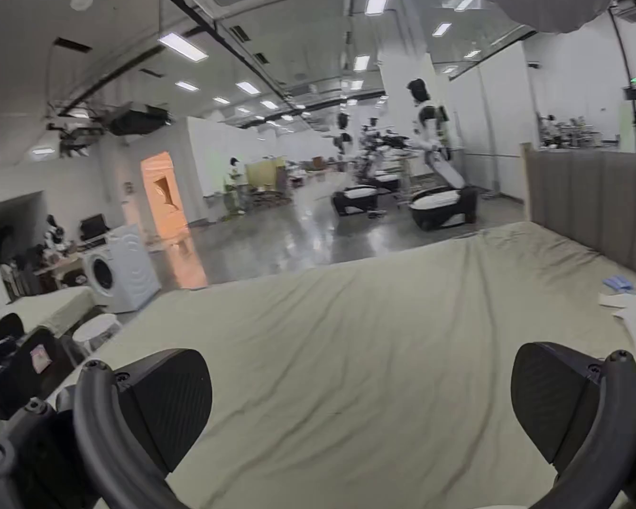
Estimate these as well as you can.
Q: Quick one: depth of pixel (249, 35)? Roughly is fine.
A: 230 in
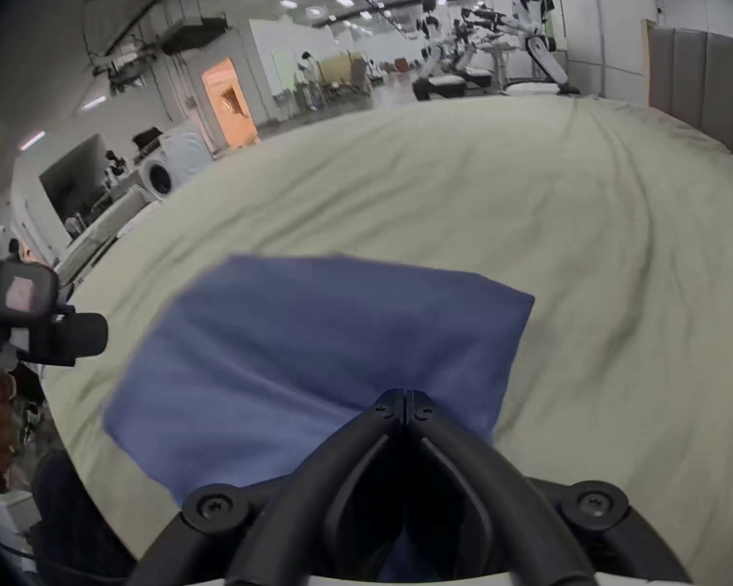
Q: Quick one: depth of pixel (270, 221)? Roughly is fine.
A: 13 in
